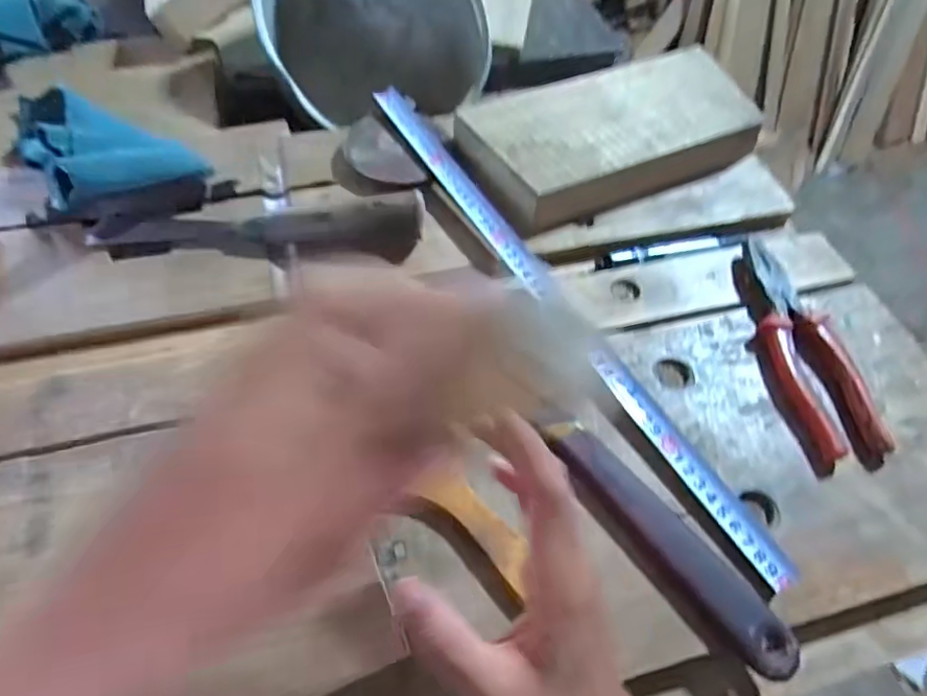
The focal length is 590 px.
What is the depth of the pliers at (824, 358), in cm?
41.3
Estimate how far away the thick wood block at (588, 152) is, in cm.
52.1
